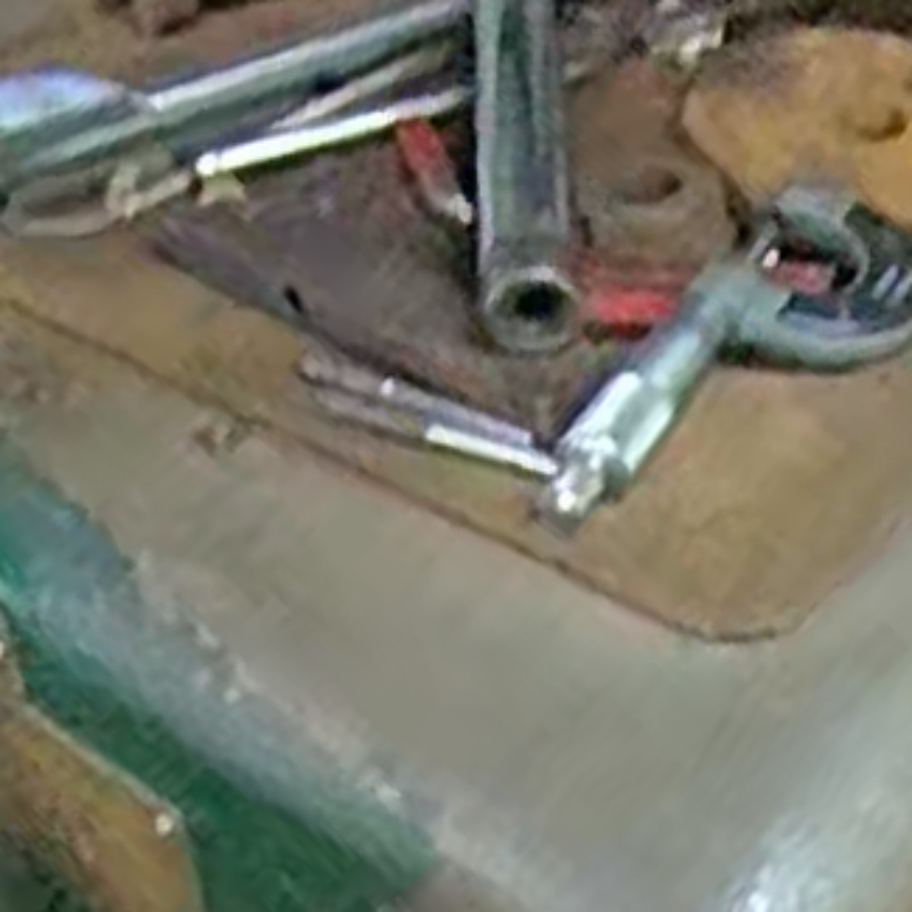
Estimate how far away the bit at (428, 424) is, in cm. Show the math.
Edge pixels: (298, 373), (558, 467)
Real span ≈ 6.6 cm
Apparent span = sqrt((558 - 298)^2 + (467 - 373)^2) = 276 px
Focal length ≈ 1910 px
Depth = focal length * real span / apparent span = 1910 * 6.6 / 276 = 45.7 cm
